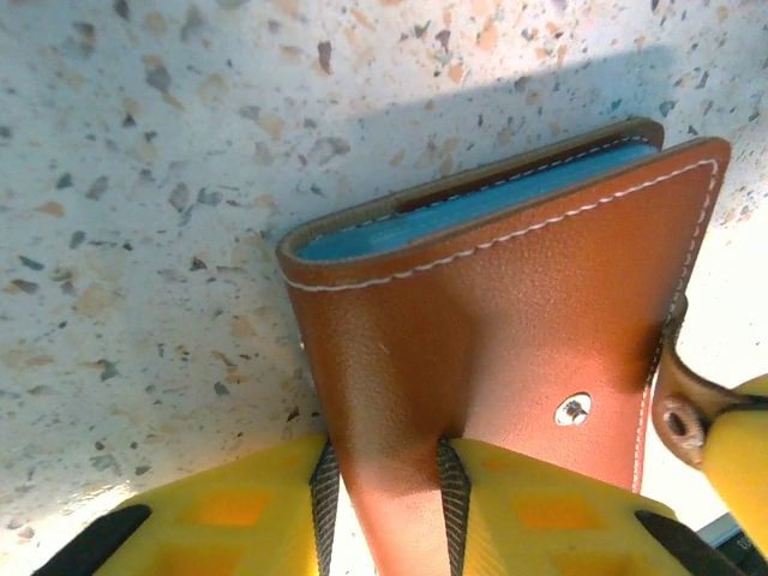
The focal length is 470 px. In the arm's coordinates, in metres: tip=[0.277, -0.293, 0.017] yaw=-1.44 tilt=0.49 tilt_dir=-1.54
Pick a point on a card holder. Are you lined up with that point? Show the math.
Card holder: pixel (499, 324)
Going straight down, the gripper lands at: (390, 458)
Gap right in the picture ≈ 0.015 m
Gap up in the picture ≈ 0.033 m
Picture right, in the arm's axes = (cos(yaw), sin(yaw)) = (cos(-1.44), sin(-1.44)) = (0.130, -0.991)
Picture up, in the arm's axes = (-sin(yaw), cos(yaw)) = (0.991, 0.130)
Move = gap right · picture right + gap up · picture up = 0.015 · (0.130, -0.991) + 0.033 · (0.991, 0.130) = (0.035, -0.011) m
New position = tip + move = (0.277, -0.293) + (0.035, -0.011) = (0.312, -0.304) m
Length of the move = √(0.035² + (-0.011)²) = 0.037 m
Lined up (within 0.02 m)? 0.037 ≥ 0.02, so no
